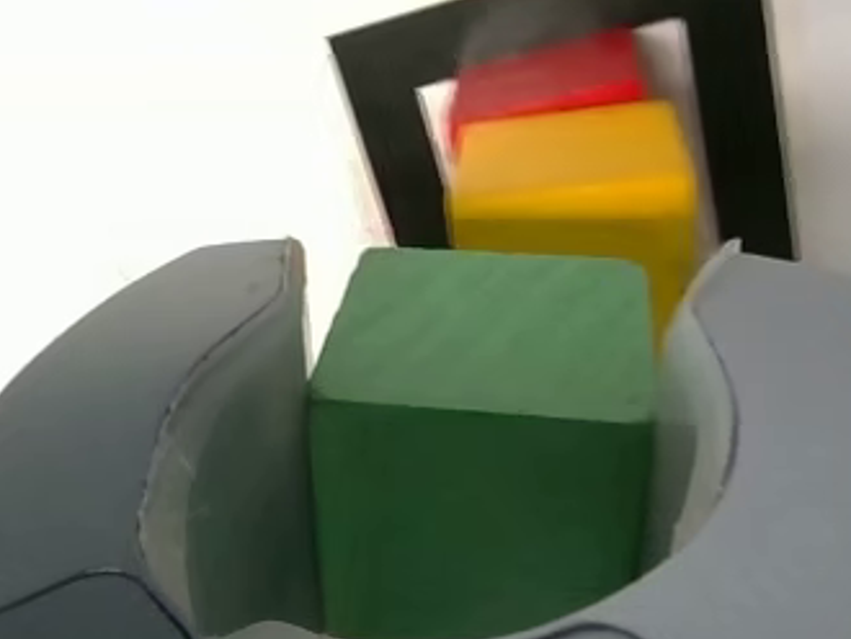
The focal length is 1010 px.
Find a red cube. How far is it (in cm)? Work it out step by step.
Pixel: (547, 76)
Opposite edges: (448, 109), (641, 61)
Size in the image = sqrt((641 - 448)^2 + (109 - 61)^2) = 199 px
True size: about 4.1 cm
Distance from the camera = focal length * true size / size in the image = 1010 * 4.1 / 199 = 20.8 cm
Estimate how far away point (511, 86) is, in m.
0.221
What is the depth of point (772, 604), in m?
0.062
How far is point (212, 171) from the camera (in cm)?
26.8
